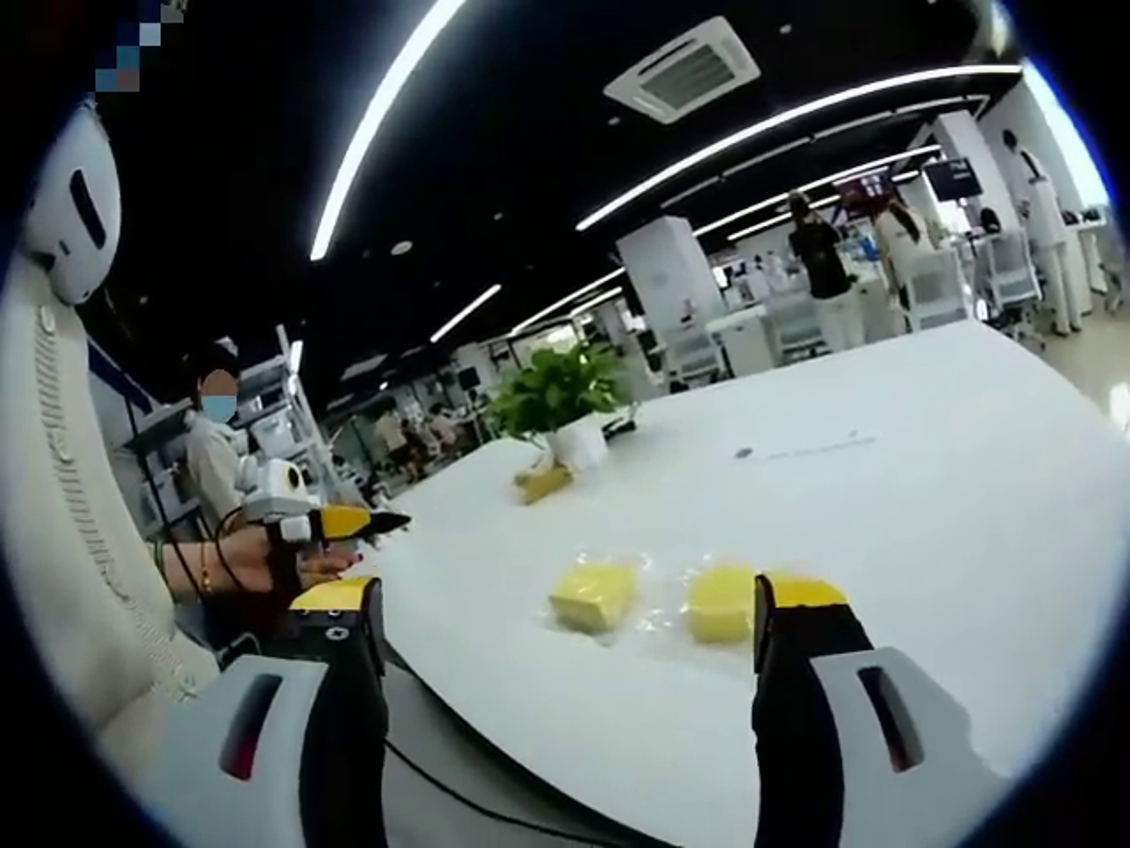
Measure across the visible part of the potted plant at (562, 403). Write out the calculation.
Real size ~ 26.4 cm
Opposite edges: (544, 437), (594, 348)
Size in the image = sqrt((594 - 544)**2 + (437 - 348)**2) = 102 px
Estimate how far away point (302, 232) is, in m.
2.123
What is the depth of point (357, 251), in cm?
290.8
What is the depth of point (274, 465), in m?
0.308
